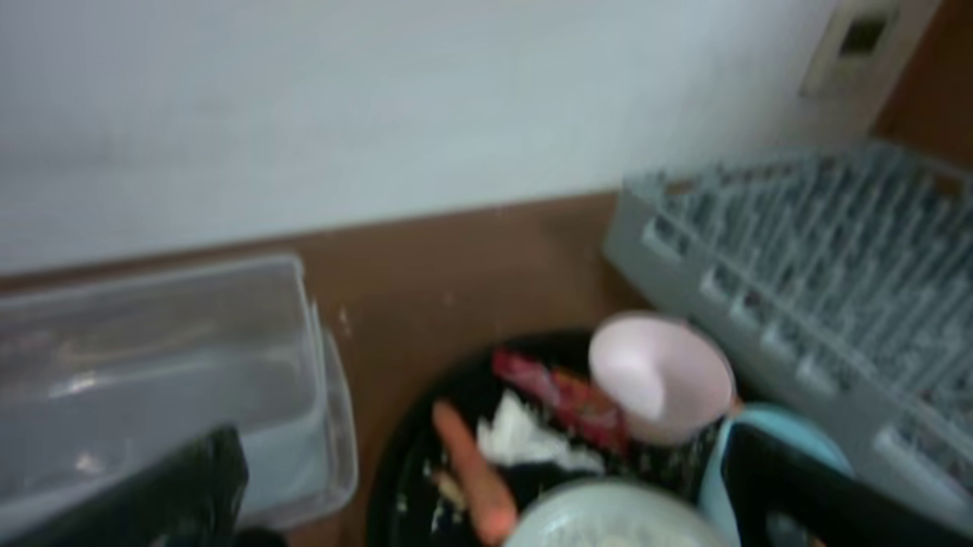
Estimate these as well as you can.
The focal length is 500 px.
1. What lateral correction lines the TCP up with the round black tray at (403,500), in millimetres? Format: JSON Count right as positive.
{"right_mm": -62}
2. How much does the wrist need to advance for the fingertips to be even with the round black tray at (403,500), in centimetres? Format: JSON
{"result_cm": 18.5}
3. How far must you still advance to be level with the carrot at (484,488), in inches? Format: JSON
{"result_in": 7.0}
